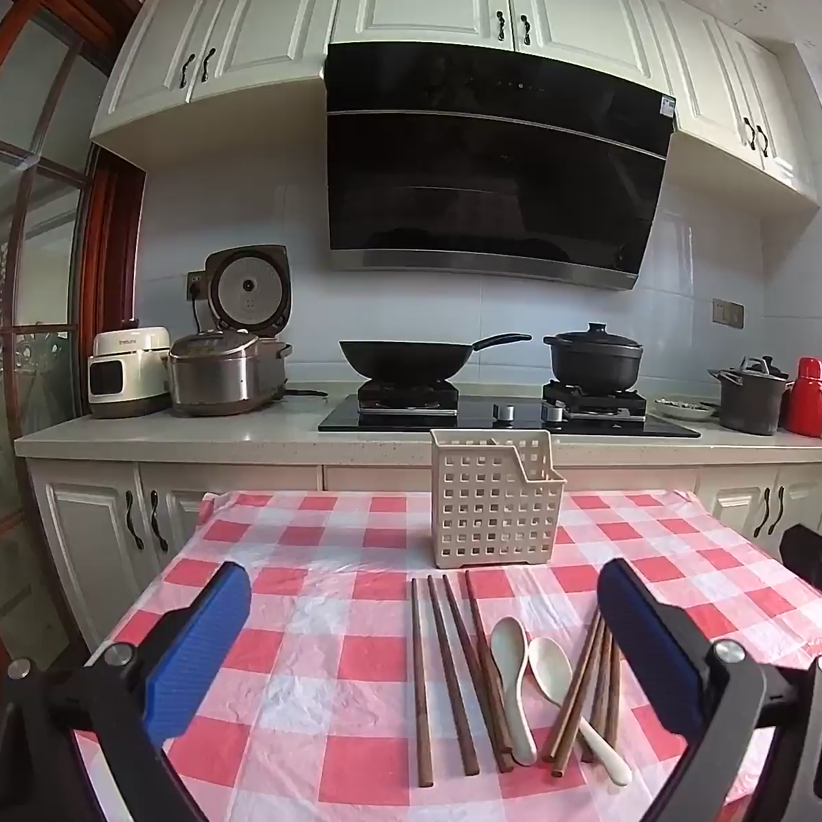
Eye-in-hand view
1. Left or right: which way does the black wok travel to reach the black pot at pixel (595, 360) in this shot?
right
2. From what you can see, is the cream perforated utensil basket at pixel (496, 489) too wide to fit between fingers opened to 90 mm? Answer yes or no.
Yes.
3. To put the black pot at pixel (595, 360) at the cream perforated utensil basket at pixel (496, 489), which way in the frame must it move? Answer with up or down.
down
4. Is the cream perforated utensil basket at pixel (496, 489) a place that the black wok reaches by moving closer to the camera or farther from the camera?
closer
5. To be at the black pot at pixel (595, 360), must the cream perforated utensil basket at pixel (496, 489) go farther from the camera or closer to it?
farther
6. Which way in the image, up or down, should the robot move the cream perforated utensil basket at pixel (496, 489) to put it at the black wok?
up
